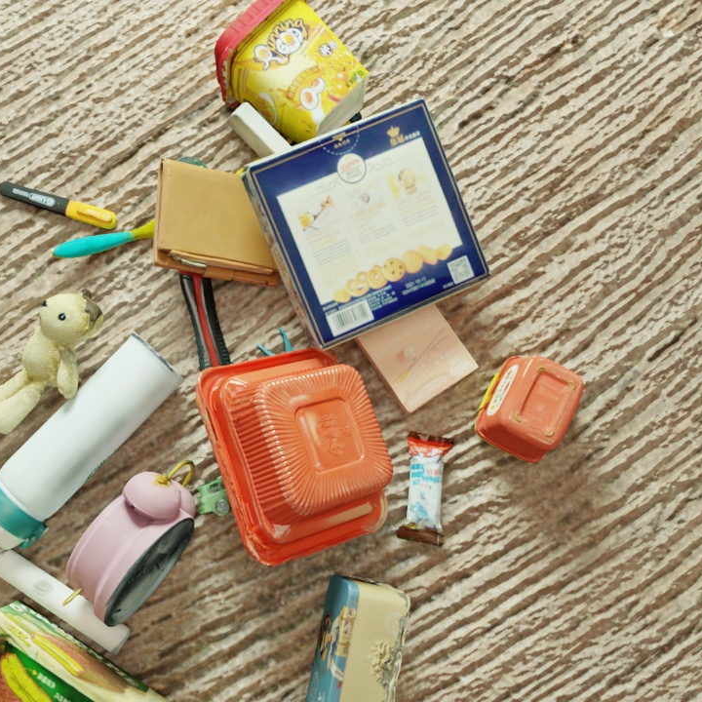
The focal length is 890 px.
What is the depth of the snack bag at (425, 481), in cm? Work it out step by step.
Edges: (432, 435), (420, 542)
Real size: about 10.3 cm
Size in the image = sqrt((432 - 420)^2 + (542 - 435)^2) = 108 px
Depth = focal length * real size / size in the image = 890 * 10.3 / 108 = 84.9 cm
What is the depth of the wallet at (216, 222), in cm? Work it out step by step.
Edges: (216, 169), (216, 279)
Real size: about 10.6 cm
Size in the image = 279 - 169 = 110 px
Depth = focal length * real size / size in the image = 890 * 10.6 / 110 = 85.8 cm
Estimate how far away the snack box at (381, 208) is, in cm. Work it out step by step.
Edges: (331, 132), (405, 315)
Real size: about 18.5 cm
Size in the image = sqrt((405 - 331)^2 + (315 - 132)^2) = 197 px
Depth = focal length * real size / size in the image = 890 * 18.5 / 197 = 83.6 cm
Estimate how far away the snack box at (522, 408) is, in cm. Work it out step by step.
Edges: (553, 361), (506, 452)
Real size: about 9.7 cm
Size in the image = sqrt((553 - 506)^2 + (452 - 361)^2) = 102 px
Depth = focal length * real size / size in the image = 890 * 9.7 / 102 = 84.6 cm
